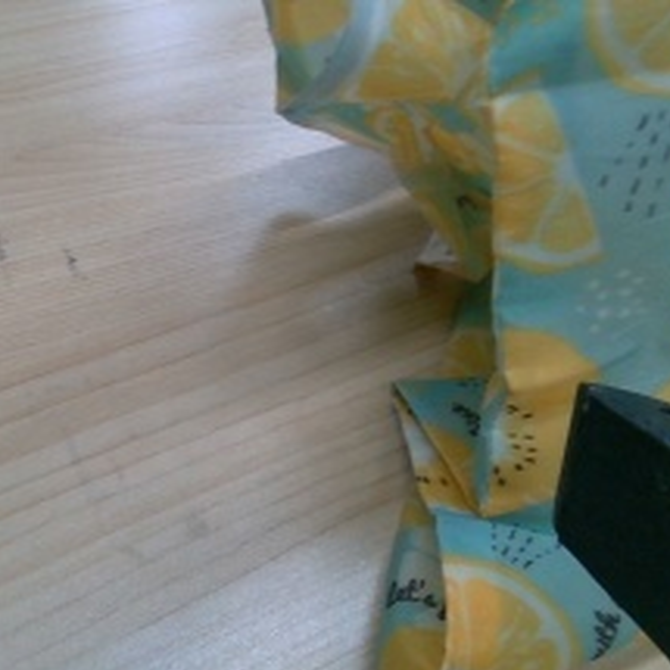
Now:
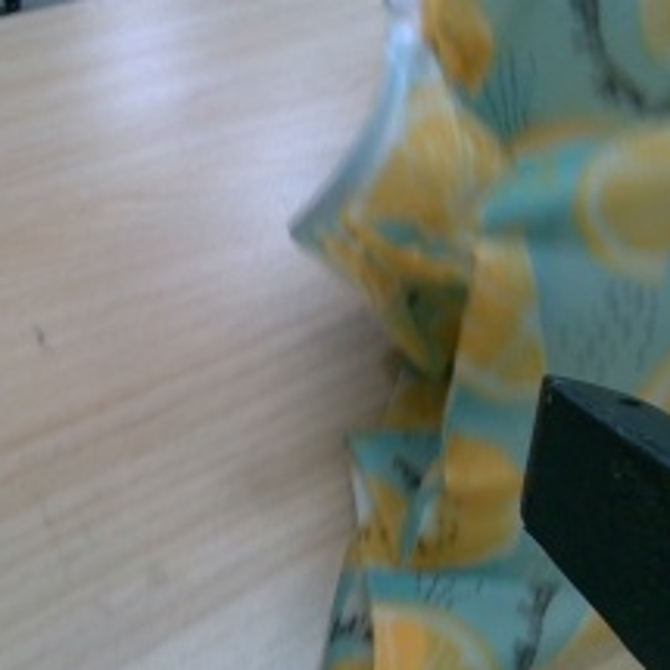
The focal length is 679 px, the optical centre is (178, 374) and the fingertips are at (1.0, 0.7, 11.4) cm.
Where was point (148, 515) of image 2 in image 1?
[187, 458]
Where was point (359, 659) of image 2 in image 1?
[422, 625]
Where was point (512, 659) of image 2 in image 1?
[594, 629]
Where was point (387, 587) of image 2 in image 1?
[459, 540]
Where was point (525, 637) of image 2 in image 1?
[611, 610]
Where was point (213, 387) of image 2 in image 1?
[259, 323]
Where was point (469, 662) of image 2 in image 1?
[547, 631]
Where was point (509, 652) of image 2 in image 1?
[590, 621]
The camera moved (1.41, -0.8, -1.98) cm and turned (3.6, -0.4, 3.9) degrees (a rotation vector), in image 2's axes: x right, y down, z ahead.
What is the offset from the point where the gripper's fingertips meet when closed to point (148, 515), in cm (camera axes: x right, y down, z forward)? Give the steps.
Same point in image 1: (187, 458)
Lens distortion: small
With the camera's turn undone = (187, 458) rotated by (-3.6, 0.4, -3.9) degrees = (199, 501)
Shift in x = 199 - 148 = 51 px
Pixels from centre = 199 - 178 = 21 px
Depth = (focal length × move right - pixels from centre × move ahead) / shift = (679 × 1.41 - 21 × (-1.98)) / 51 = (957.39 - (-41.58)) / 51 = 998.97 / 51 = 19.6 cm
Right of the camera = (x - centre x) × depth / focal length = (148 - 178) × 19.6 / 679 = -0.9 cm
Down from the camera = (y - centre y) × depth / focal length = (515 - 374) × 19.6 / 679 = 4.1 cm
From the fingertips = (right, down, depth) - fingertips = (-0.9, 4.1, 19.6) - (1.0, 0.7, 11.4) = (-1.9, 3.4, 8.2) cm
Would closing now pinch that exact spot? no
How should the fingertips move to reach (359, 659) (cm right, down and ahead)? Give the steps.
Same point in image 1: (422, 625)
Lens distortion: small
With the camera's turn undone = (422, 625) rotated by (-3.6, 0.4, -3.9) degrees = (452, 657)
Shift in x = 452 - 359 = 93 px
Pixels from centre = 452 - 178 = 274 px
Depth = (focal length × move right - pixels from centre × move ahead) / shift = (679 × 1.41 - 274 × (-1.98)) / 93 = (957.39 - (-542.52)) / 93 = 1499.91 / 93 = 16.1 cm
Right of the camera = (x - centre x) × depth / focal length = (359 - 178) × 16.1 / 679 = 4.3 cm
Down from the camera = (y - centre y) × depth / focal length = (659 - 374) × 16.1 / 679 = 6.8 cm
From the fingertips = (right, down, depth) - fingertips = (4.3, 6.8, 16.1) - (1.0, 0.7, 11.4) = (3.3, 6.1, 4.7) cm
Would closing now pinch that exact spot? no
